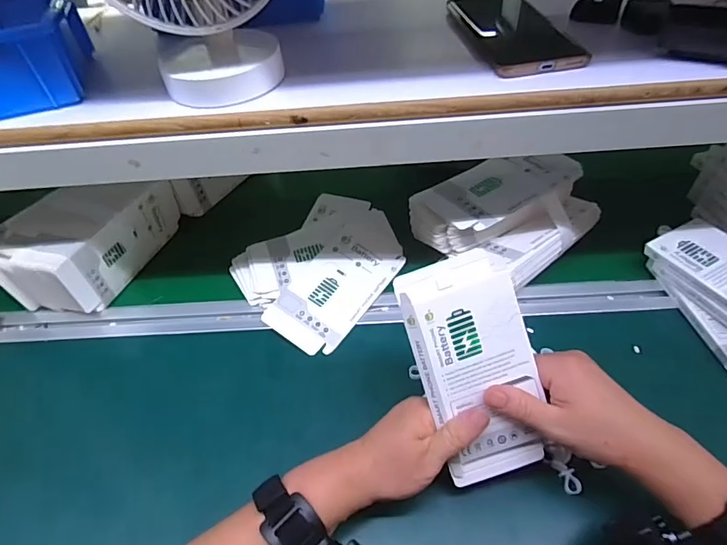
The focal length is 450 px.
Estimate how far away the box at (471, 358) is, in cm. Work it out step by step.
Edge pixels: (444, 260), (510, 471)
Physical size: about 16.8 cm
Size in the image = sqrt((510 - 444)^2 + (471 - 260)^2) = 221 px
Depth = focal length * physical size / size in the image = 450 * 16.8 / 221 = 34.2 cm
